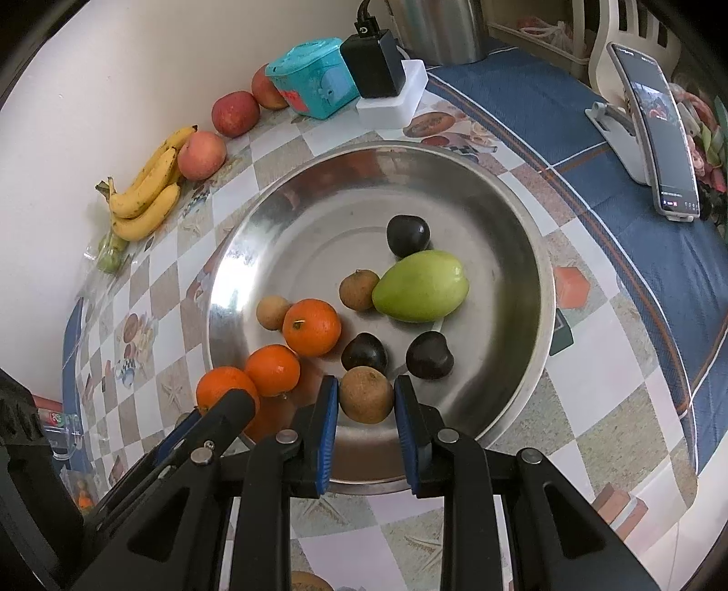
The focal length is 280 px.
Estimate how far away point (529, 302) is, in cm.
13.1
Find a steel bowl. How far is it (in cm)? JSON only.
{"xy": [317, 226], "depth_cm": 21.9}
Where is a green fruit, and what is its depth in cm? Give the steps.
Position in the image: (426, 286)
Endpoints: (374, 306), (463, 271)
Size in the image = √((463 - 374)² + (306 - 271)²) = 96 px
Physical size ≈ 5.3 cm
Depth = focal length · physical size / size in the image = 280 · 5.3 / 96 = 15.5 cm
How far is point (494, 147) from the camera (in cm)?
18.8
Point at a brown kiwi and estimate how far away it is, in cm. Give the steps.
Position in the image: (271, 308)
Endpoints: (264, 327), (278, 295)
Size in the image = √((278 - 264)² + (327 - 295)²) = 35 px
Physical size ≈ 2.5 cm
Depth = focal length · physical size / size in the image = 280 · 2.5 / 35 = 20.0 cm
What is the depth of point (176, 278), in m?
0.27
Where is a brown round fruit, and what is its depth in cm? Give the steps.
Position in the image: (367, 394)
Endpoints: (364, 423), (369, 367)
Size in the image = √((369 - 364)² + (423 - 367)²) = 56 px
Physical size ≈ 2.5 cm
Depth = focal length · physical size / size in the image = 280 · 2.5 / 56 = 12.5 cm
